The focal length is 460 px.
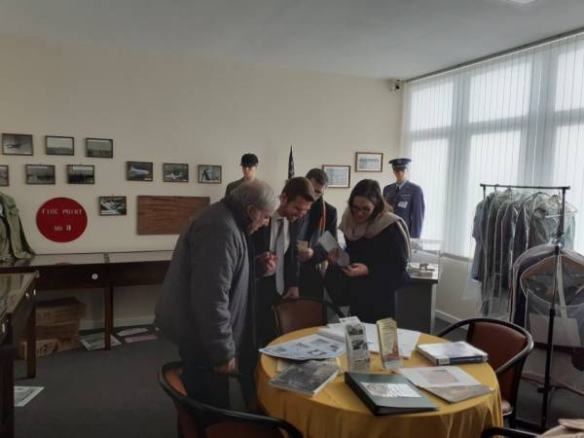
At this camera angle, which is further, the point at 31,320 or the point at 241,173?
the point at 241,173

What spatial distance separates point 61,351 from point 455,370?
3.38 m

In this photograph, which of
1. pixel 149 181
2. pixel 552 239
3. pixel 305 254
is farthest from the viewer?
pixel 149 181

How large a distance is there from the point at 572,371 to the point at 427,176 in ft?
8.85

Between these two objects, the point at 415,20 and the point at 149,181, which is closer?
the point at 415,20

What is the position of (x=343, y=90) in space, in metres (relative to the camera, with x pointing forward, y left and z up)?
(5.38, -0.59, 1.50)

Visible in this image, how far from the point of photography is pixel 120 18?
3.51 metres

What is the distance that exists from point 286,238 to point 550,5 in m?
2.36

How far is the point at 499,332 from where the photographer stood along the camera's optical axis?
2.45m

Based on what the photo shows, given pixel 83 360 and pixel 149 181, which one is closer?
pixel 83 360

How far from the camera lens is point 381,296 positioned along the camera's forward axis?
2801 mm

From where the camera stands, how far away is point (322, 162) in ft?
17.5

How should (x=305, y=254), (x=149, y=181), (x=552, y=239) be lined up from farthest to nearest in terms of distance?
1. (x=149, y=181)
2. (x=552, y=239)
3. (x=305, y=254)

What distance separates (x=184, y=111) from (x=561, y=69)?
11.2ft

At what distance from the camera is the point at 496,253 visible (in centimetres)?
386

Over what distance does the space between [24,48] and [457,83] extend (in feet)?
13.7

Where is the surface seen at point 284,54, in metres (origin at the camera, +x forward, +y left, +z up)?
(4.49, 0.07, 1.60)

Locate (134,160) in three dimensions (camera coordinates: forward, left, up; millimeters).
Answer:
(4551, 1546, 579)

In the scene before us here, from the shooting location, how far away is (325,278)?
318 cm

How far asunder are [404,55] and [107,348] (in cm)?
383

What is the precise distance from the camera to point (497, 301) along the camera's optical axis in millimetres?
3852

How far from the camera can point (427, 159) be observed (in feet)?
17.4

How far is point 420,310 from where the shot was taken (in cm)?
374
